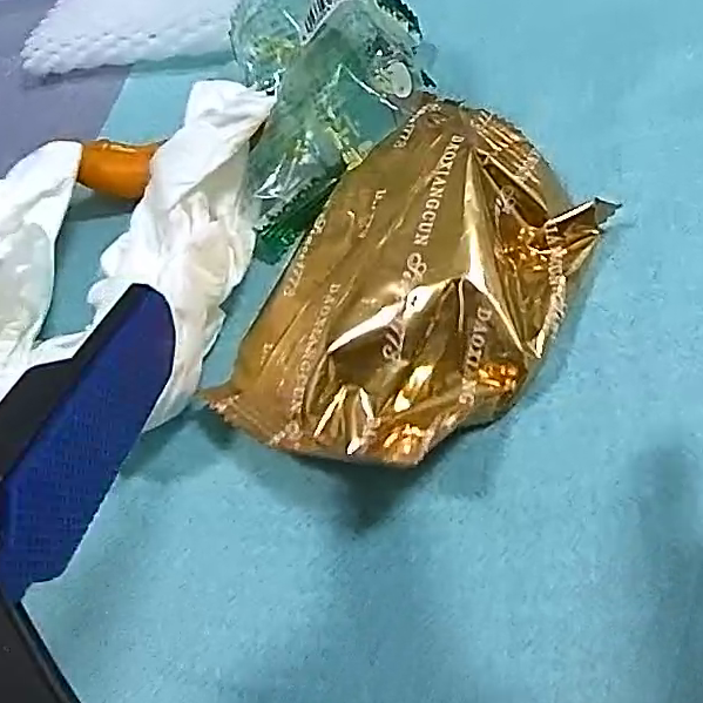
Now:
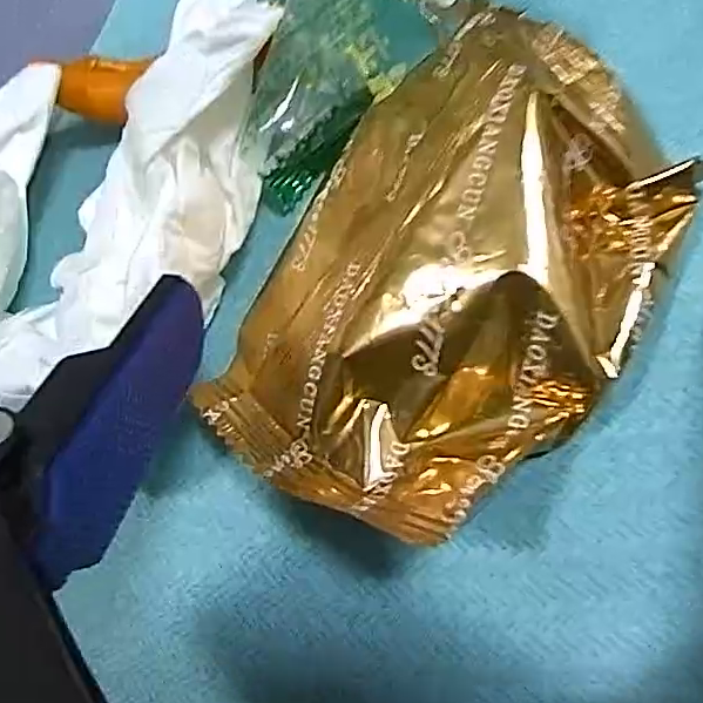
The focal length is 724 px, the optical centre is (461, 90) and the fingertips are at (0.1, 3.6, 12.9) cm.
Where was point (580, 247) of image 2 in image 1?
[509, 268]
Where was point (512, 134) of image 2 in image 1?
[455, 183]
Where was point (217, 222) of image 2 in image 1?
[224, 260]
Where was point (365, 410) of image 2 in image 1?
[346, 392]
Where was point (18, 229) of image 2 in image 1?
[47, 275]
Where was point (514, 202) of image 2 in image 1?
[458, 232]
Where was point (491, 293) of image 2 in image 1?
[442, 296]
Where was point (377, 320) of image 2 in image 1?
[354, 323]
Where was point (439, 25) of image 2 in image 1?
[397, 111]
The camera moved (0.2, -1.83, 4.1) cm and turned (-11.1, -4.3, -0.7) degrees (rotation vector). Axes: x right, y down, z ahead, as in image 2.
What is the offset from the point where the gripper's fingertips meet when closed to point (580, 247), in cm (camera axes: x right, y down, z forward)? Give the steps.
Match in image 1: (509, 268)
Lens distortion: small
Corrected for the turn = (509, 268) rotated by (11.1, 4.3, 0.7) degrees = (561, 126)
Parallax in y = 126 - 247 = -121 px
Pixels from centre = 126 - 90 = 36 px
Depth = (focal length * move down - pixels from centre * move ahead) / parallax = (724 * (-1.83) - 36 * 4.1) / (-121) = (-1324.92 - 147.6) / (-121) = -1472.52 / (-121) = 12.2 cm
Right of the camera = (x - centre x) * depth / focal length = (580 - 461) * 12.2 / 724 = 2.0 cm
Down from the camera = (y - centre y) * depth / focal length = (247 - 90) * 12.2 / 724 = 2.6 cm
From the fingertips = (right, down, depth) - fingertips = (2.0, 2.6, 12.2) - (0.1, 3.6, 12.9) = (1.9, -1.0, -0.7) cm
Would the fingertips close on that exact spot? maybe
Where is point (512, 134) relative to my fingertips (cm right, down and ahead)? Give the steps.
Match in image 1: (455, 183)
Lens distortion: small
Corrected for the turn = (455, 183) rotated by (11.1, 4.3, 0.7) degrees = (509, 42)
Parallax in y = 42 - 134 = -92 px
Pixels from centre = 42 - 90 = -48 px
Depth = (focal length * move down - pixels from centre * move ahead) / parallax = (724 * (-1.83) - (-48) * 4.1) / (-92) = (-1324.92 - (-196.8)) / (-92) = -1128.12 / (-92) = 12.3 cm
Right of the camera = (x - centre x) * depth / focal length = (512 - 461) * 12.3 / 724 = 0.9 cm
Down from the camera = (y - centre y) * depth / focal length = (134 - 90) * 12.3 / 724 = 0.7 cm
From the fingertips = (right, down, depth) - fingertips = (0.9, 0.7, 12.3) - (0.1, 3.6, 12.9) = (0.8, -2.9, -0.6) cm
Would the fingertips close on that exact spot? no
